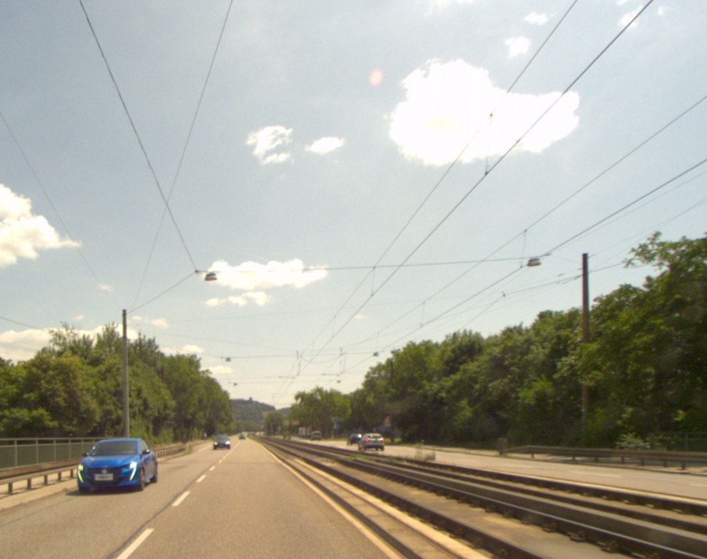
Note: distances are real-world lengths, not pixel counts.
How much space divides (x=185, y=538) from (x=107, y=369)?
49.7m

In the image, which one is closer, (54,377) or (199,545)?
(199,545)

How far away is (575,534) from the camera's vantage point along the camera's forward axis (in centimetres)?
917

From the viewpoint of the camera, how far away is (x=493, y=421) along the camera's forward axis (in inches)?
2135

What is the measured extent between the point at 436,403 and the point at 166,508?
67.8 m

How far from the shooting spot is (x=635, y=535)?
8215 millimetres

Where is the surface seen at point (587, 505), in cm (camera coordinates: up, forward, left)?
(-485, 1288, -494)

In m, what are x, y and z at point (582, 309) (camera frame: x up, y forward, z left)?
(-2.73, 47.20, -16.03)

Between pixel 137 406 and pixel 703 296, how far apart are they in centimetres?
4158

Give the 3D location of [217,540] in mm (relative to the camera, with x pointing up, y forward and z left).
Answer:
(-3905, 8168, 2058)

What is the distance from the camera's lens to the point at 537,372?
171ft

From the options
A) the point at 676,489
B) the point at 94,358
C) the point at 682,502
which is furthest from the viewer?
the point at 94,358

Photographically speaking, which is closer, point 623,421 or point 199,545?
point 199,545

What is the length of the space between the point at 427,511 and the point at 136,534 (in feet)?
19.7

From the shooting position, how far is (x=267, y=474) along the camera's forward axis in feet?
72.0

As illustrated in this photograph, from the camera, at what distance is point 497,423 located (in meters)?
55.3

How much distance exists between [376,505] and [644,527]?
499 centimetres

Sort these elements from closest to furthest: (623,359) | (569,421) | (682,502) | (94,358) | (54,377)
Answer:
(682,502)
(623,359)
(54,377)
(569,421)
(94,358)

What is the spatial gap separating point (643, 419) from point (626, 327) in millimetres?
5569

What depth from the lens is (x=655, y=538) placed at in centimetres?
882

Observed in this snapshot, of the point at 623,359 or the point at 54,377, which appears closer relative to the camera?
the point at 623,359

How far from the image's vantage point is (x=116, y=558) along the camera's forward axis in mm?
6770

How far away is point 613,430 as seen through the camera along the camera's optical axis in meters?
34.8
